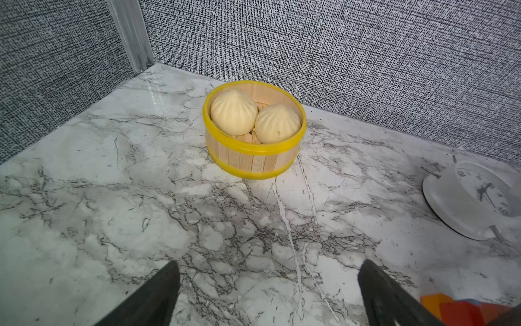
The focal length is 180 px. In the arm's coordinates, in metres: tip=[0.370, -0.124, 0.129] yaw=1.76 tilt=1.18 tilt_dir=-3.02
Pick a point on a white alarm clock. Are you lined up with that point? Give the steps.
White alarm clock: at (473, 200)
Where the gripper would land if it went straight down: (245, 304)
Gap right in the picture: about 0.307 m
Gap up in the picture: about 0.109 m
Picture right, in the arm's axes = (cos(yaw), sin(yaw)) = (cos(1.76), sin(1.76)) = (-0.188, 0.982)
Picture up, in the arm's axes = (-sin(yaw), cos(yaw)) = (-0.982, -0.188)
Move = gap right * picture right + gap up * picture up = 0.307 * (-0.188, 0.982) + 0.109 * (-0.982, -0.188) = (-0.165, 0.281) m
Target = tip + move = (0.370, -0.124) + (-0.165, 0.281) = (0.205, 0.157) m
Distance to move = sqrt((-0.165)^2 + 0.281^2) = 0.326 m
Lined up (within 0.02 m)? 0.326 >= 0.02, so no
